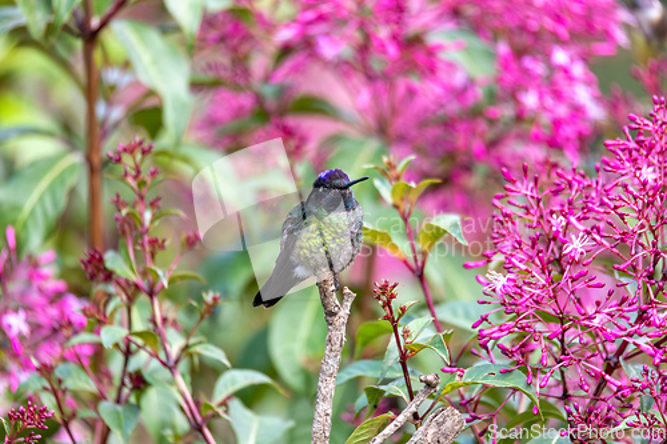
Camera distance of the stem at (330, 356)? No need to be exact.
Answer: 591 mm
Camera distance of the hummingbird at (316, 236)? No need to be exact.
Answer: 579 mm
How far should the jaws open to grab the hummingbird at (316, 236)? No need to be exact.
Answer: 44 mm
